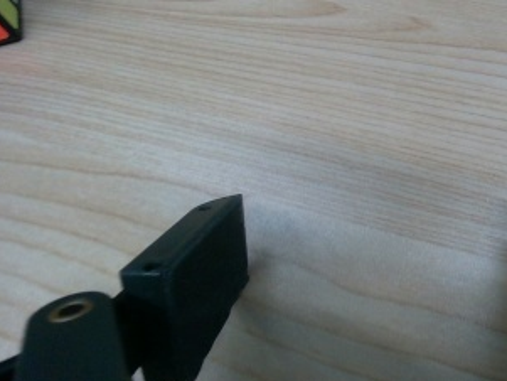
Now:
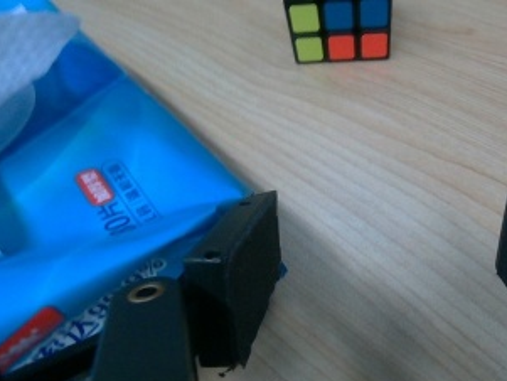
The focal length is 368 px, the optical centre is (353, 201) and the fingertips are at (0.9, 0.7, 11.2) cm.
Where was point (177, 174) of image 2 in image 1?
out of view
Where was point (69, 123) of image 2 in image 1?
out of view
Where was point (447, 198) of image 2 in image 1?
[93, 232]
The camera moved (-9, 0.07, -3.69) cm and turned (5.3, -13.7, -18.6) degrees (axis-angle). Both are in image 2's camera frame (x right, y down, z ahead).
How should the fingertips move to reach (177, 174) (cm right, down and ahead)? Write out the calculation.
Match in image 1: out of view, so can't triangulate
Depth by eye ≈ 14.6 cm
Right of the camera = (x − centre x) × depth / focal length = (177 − 353) × 14.6 / 368 = -7.0 cm
Down from the camera = (y − centre y) × depth / focal length = (174 − 201) × 14.6 / 368 = -1.1 cm
Offset = (right, down, depth) − fingertips = (-7.0, -1.1, 14.6) − (0.9, 0.7, 11.2) = (-7.9, -1.8, 3.4) cm
Between the fingers? no
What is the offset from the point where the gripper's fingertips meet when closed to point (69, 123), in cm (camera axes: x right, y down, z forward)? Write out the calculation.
Match in image 1: out of view, so can't triangulate
Depth by eye ≈ 16.2 cm
Right of the camera = (x − centre x) × depth / focal length = (69 − 353) × 16.2 / 368 = -12.5 cm
Down from the camera = (y − centre y) × depth / focal length = (123 − 201) × 16.2 / 368 = -3.4 cm
Offset = (right, down, depth) − fingertips = (-12.5, -3.4, 16.2) − (0.9, 0.7, 11.2) = (-13.4, -4.1, 5.0) cm
Between the fingers? no
